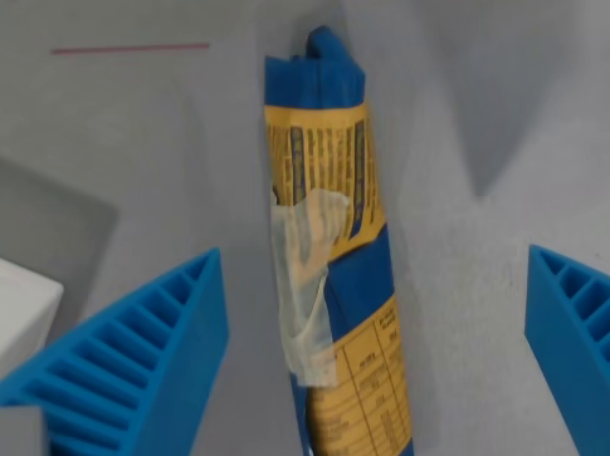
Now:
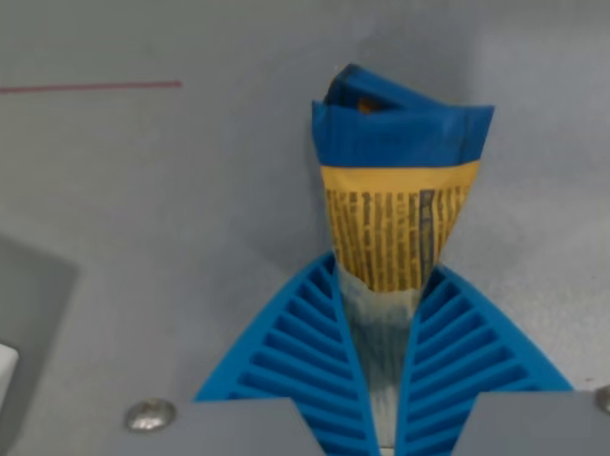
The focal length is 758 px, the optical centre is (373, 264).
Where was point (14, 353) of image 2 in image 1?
[60, 287]
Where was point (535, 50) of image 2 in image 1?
[514, 19]
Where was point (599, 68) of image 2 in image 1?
[569, 34]
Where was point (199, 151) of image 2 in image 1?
[223, 107]
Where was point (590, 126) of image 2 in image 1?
[562, 85]
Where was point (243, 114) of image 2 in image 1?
[262, 75]
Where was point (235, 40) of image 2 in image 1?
[256, 9]
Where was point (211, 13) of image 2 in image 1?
out of view
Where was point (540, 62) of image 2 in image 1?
[518, 29]
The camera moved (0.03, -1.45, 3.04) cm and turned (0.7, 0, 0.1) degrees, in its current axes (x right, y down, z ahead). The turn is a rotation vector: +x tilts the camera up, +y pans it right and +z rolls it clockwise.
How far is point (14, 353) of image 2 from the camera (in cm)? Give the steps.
In image 1: (60, 287)
Lens distortion: small
Corrected for the turn = (60, 287) rotated by (-0.7, 0, -0.1) degrees = (60, 297)
Parallax in y = 297 - 353 = -56 px
Pixels from centre = 297 - 264 = 33 px
Depth = (focal length · move down - pixels from centre · move ahead) / parallax = (758 · (-1.45) - 33 · 3.04) / (-56) = (-1099.1 - 100.32) / (-56) = -1199.42 / (-56) = 21.4 cm
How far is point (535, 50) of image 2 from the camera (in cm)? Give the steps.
In image 1: (514, 19)
Lens distortion: small
Corrected for the turn = (514, 19) rotated by (-0.7, 0, -0.1) degrees = (513, 29)
Parallax in x = 513 - 535 = -22 px
Pixels from centre = 513 - 373 = 140 px
Depth = (focal length · move right - pixels from centre · move ahead) / parallax = (758 · 0.03 - 140 · 3.04) / (-22) = (22.74 - 425.6) / (-22) = -402.86 / (-22) = 18.3 cm
